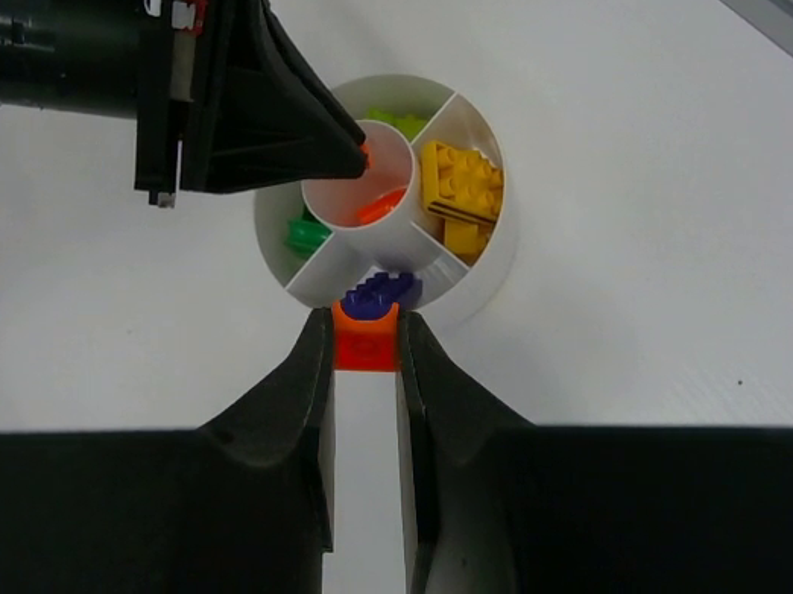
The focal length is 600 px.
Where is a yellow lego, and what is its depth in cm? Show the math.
Position in the image: (462, 183)
Edges: (455, 218), (465, 151)
Size in pixels = √((465 − 455)² + (218 − 151)²) = 68 px
Physical size ≈ 3.6 cm
Distance from the camera = focal length × physical size ÷ size in pixels = 600 × 3.6 ÷ 68 = 31.8 cm
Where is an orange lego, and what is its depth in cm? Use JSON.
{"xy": [363, 342], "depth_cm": 13.9}
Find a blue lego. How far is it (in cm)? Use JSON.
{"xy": [377, 286], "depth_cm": 34.6}
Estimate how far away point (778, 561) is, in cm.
2.9
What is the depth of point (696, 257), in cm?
36.0
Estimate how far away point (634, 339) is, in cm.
35.6
